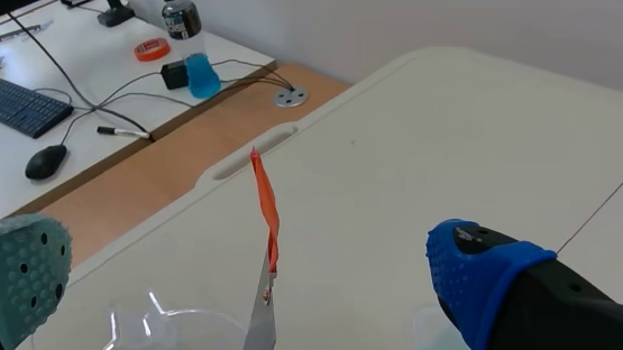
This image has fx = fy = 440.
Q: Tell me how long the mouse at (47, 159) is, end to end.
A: 3.7 in
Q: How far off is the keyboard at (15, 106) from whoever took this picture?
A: 41.0 in
